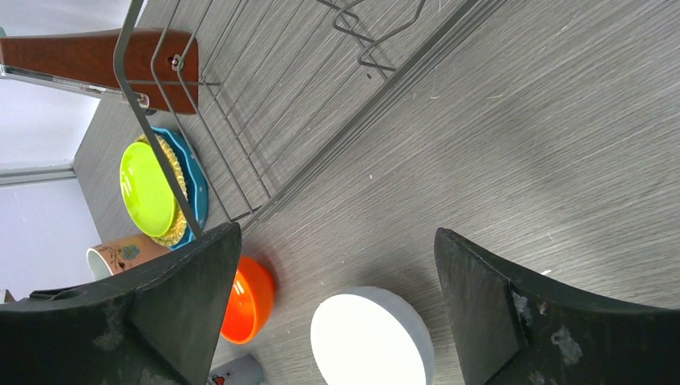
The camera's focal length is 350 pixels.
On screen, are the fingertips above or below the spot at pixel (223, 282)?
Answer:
The fingertips appear above the spot at pixel (223, 282) in the frame.
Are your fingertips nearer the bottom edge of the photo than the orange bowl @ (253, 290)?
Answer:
No.
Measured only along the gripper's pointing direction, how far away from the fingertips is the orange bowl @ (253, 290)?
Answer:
Still 85 mm.
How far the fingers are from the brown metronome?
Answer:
401 mm away.
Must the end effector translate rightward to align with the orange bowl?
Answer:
No.
